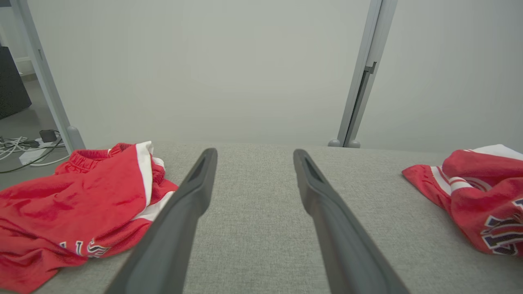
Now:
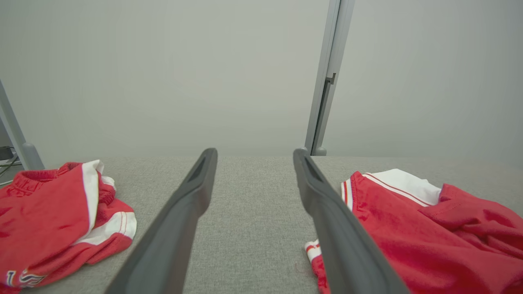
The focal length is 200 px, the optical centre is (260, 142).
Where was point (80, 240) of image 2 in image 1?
[138, 216]
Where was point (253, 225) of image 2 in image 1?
[301, 212]
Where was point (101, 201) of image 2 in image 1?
[154, 181]
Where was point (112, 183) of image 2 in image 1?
[162, 163]
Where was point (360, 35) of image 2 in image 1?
[406, 19]
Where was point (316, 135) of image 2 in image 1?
[350, 126]
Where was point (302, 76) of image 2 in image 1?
[339, 64]
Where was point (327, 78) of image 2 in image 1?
[366, 68]
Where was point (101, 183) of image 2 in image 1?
[153, 163]
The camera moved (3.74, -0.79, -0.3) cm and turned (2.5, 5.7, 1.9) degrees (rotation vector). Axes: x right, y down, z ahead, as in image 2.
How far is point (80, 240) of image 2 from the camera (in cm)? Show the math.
Match in image 1: (138, 216)
Lens distortion: too large to triangulate
Estimated depth: about 19.9 cm
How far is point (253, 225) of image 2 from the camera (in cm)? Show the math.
Match in image 1: (301, 212)
Lens distortion: small
Corrected for the turn = (301, 212) rotated by (-2.5, -5.7, -1.9) degrees = (284, 220)
Parallax in x = 284 - 253 = 31 px
Pixels from centre = 284 - 260 = 24 px
Depth = (focal length * move right - pixels from centre * move ahead) / parallax = (200 * 3.74 - 24 * (-0.3)) / 31 = (748 - (-7.2)) / 31 = 755.2 / 31 = 24.4 cm
